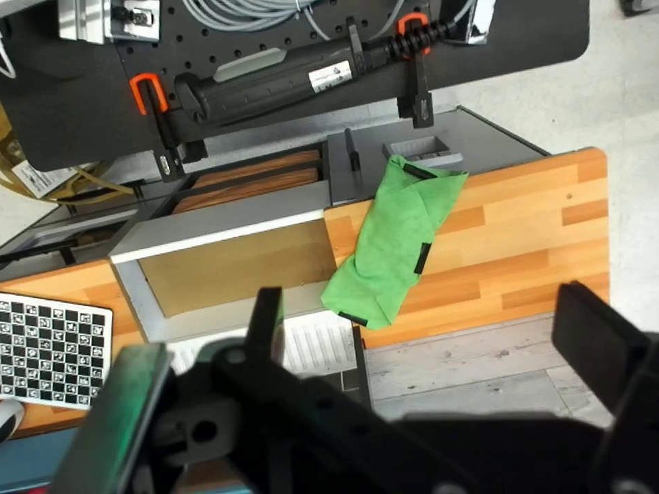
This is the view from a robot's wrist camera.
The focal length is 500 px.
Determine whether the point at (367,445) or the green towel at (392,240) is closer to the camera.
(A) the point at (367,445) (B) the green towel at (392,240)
(A) the point at (367,445)
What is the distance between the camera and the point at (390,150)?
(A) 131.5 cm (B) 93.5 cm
(B) 93.5 cm
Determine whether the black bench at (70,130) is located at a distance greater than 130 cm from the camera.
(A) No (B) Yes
(A) No
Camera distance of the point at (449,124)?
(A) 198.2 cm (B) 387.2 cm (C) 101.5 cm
(C) 101.5 cm
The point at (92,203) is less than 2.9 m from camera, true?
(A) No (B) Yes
(B) Yes
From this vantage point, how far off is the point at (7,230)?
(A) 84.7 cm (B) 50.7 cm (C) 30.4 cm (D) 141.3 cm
(D) 141.3 cm
